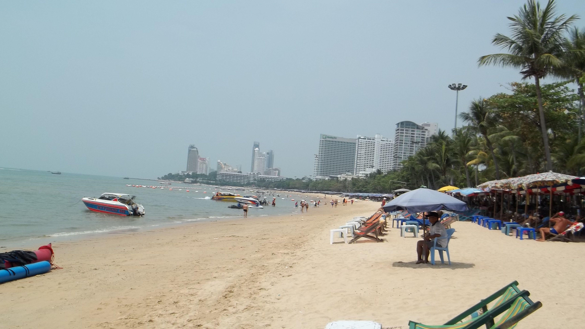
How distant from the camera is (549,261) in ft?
25.6

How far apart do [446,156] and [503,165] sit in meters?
9.62

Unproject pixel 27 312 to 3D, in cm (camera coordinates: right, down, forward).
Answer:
(-391, 219, 582)

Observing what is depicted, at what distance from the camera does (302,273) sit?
23.9 feet

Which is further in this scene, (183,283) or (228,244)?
(228,244)

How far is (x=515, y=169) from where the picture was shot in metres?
31.2

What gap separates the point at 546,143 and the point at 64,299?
19.6 metres

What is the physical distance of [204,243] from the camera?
13.4 m

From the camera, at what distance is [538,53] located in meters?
17.8

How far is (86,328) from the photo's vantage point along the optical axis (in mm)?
5121

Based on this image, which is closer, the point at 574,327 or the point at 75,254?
the point at 574,327

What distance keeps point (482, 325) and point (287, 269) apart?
4732 mm

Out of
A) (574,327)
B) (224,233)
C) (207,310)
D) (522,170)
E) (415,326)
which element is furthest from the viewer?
(522,170)

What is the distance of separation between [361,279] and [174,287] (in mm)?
3232

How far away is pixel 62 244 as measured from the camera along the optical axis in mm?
13008

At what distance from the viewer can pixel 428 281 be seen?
20.0 ft

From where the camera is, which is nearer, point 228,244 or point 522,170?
point 228,244

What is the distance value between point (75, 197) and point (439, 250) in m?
43.3

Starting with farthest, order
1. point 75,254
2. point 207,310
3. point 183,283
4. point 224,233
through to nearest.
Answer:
point 224,233
point 75,254
point 183,283
point 207,310

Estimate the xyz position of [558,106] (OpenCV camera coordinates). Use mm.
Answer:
(16675, -3676, 24719)

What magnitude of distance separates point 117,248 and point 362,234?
25.2ft

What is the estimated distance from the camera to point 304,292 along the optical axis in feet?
19.5

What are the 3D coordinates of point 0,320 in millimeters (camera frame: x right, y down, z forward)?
(-4038, 2164, 5457)
